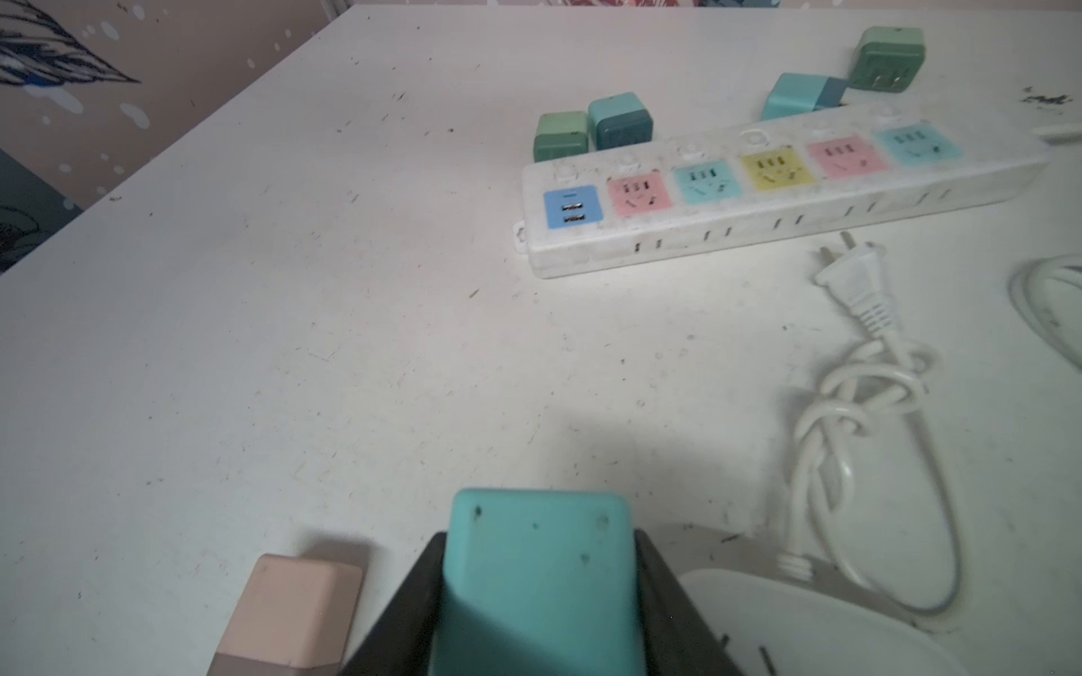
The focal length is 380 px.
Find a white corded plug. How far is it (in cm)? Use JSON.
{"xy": [892, 383], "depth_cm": 17.3}
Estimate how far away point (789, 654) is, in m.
0.12
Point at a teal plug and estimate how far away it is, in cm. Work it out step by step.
Pixel: (802, 92)
Edges: (767, 98), (846, 83)
Span in the image = √((846 − 767)² + (98 − 83)²) = 80 px
Physical span ≈ 5.5 cm
Depth = focal length × physical span ÷ span in the image = 380 × 5.5 ÷ 80 = 26.1 cm
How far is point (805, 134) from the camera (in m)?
0.25
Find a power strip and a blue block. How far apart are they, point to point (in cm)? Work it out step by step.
Power strip: at (914, 156), depth ≈ 22.4 cm
Blue block: at (539, 604), depth ≈ 7.2 cm
Offset in the image plane ≈ 26.6 cm
Depth offset = 22.4 − 7.2 = 15.2 cm
Distance = √(offset in the image plane² + depth offset²) = √(26.6² + 15.2²) = 30.6 cm
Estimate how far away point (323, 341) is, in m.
0.25
